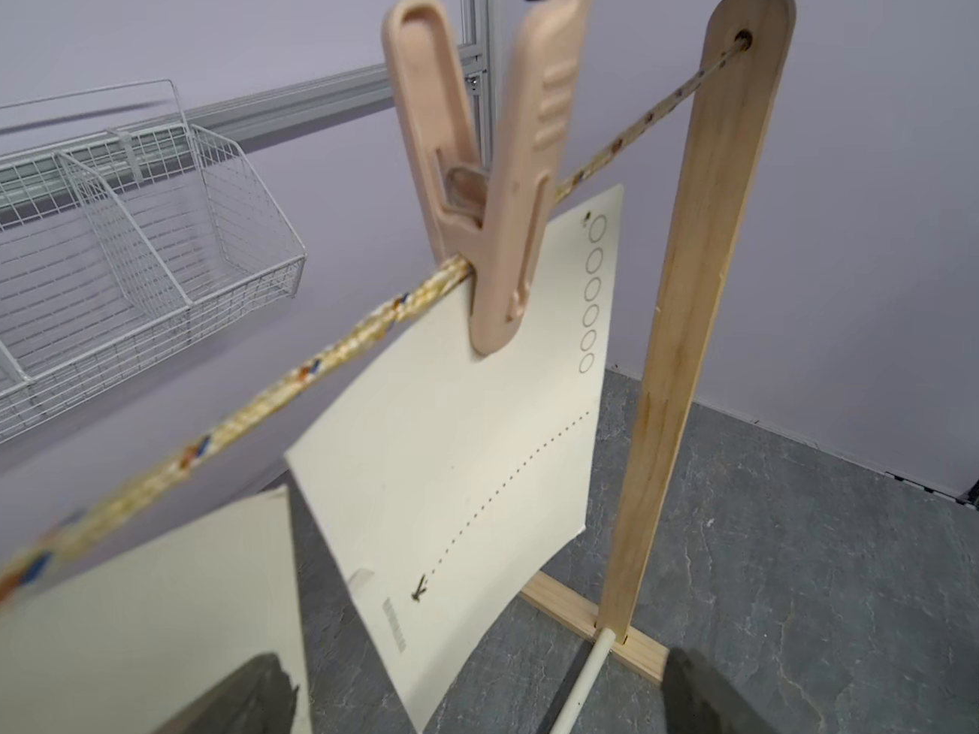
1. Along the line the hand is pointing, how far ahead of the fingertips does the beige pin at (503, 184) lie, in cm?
Approximately 2.8 centimeters.
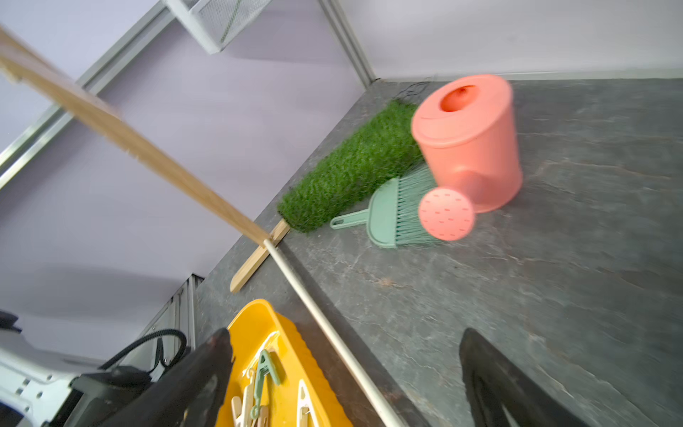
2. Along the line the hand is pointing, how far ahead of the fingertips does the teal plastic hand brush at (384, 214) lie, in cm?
Approximately 26.5 centimeters.
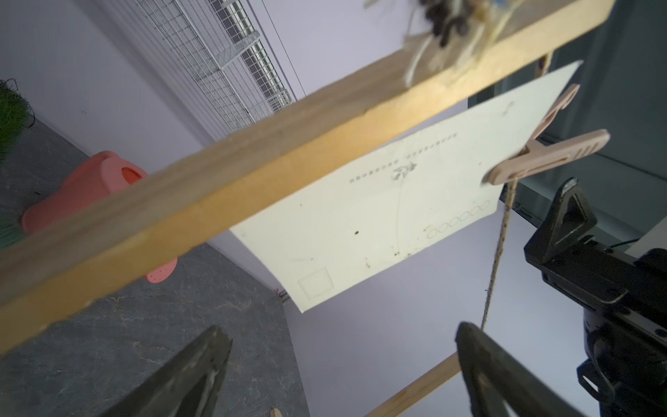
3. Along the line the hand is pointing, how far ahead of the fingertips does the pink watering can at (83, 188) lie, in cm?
Approximately 20.5 centimeters.
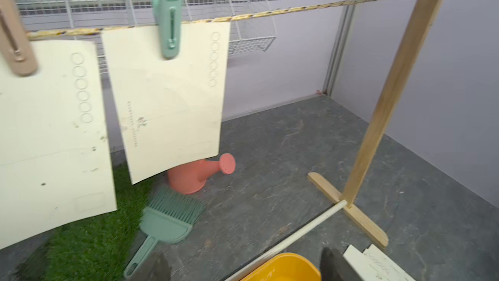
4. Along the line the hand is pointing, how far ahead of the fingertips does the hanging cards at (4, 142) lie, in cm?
Approximately 8.8 centimeters.
